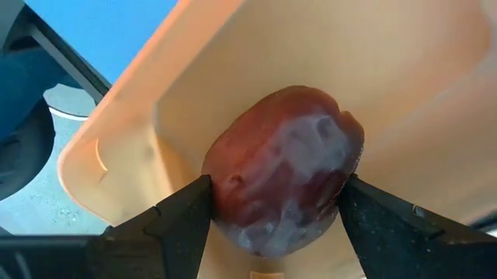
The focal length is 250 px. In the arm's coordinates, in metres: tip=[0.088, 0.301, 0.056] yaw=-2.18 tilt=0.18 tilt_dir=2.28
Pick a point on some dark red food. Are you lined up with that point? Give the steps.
Dark red food: at (283, 167)
Where the gripper would land: (273, 182)
Gap right in the picture ≈ 0.003 m
Gap up in the picture ≈ 0.015 m
Picture right, in the arm's axes = (cos(yaw), sin(yaw)) = (cos(-2.18), sin(-2.18)) = (-0.572, -0.820)
Picture up, in the arm's axes = (-sin(yaw), cos(yaw)) = (0.820, -0.572)
Move = gap right × picture right + gap up × picture up = 0.003 × (-0.572, -0.820) + 0.015 × (0.820, -0.572) = (0.011, -0.011) m
Target = tip + move = (0.088, 0.301) + (0.011, -0.011) = (0.099, 0.290) m
Length of the move = √(0.011² + (-0.011)²) = 0.016 m
Lined up (within 0.02 m)? 0.016 < 0.02, so yes
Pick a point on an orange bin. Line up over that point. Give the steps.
Orange bin: at (193, 70)
Where the gripper would land: (273, 182)
Gap right in the picture ≈ -0.046 m
Gap up in the picture ≈ 0.033 m
Picture right, in the arm's axes = (cos(yaw), sin(yaw)) = (cos(-2.18), sin(-2.18)) = (-0.572, -0.820)
Picture up, in the arm's axes = (-sin(yaw), cos(yaw)) = (0.820, -0.572)
Move = gap right × picture right + gap up × picture up = -0.046 × (-0.572, -0.820) + 0.033 × (0.820, -0.572) = (0.053, 0.019) m
Target = tip + move = (0.088, 0.301) + (0.053, 0.019) = (0.141, 0.320) m
Length of the move = √(0.053² + 0.019²) = 0.056 m
Already lined up (within 0.02 m)? 0.056 ≥ 0.02, so no
